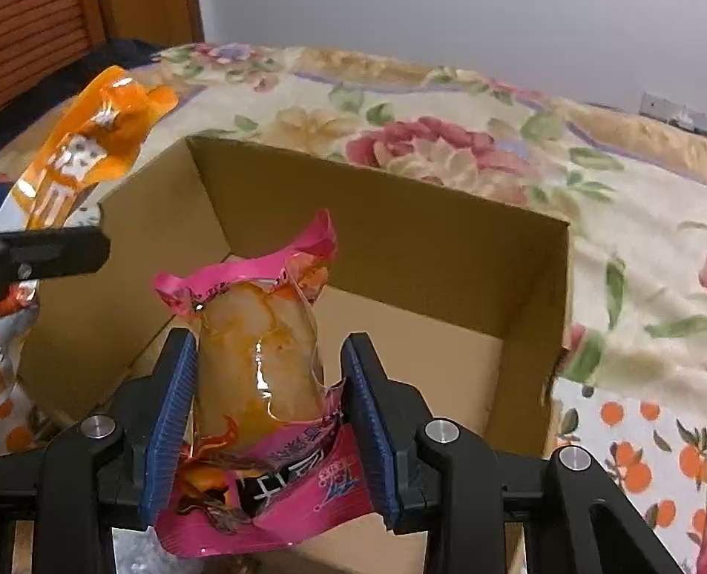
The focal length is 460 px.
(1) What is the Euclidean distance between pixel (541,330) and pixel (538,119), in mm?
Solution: 561 mm.
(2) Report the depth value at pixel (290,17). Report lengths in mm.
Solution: 1572 mm.
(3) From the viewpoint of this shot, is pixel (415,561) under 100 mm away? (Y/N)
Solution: N.
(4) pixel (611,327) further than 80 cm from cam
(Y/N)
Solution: N.
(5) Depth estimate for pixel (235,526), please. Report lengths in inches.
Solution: 4.7 in.
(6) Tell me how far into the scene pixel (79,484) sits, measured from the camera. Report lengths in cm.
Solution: 6.1 cm.
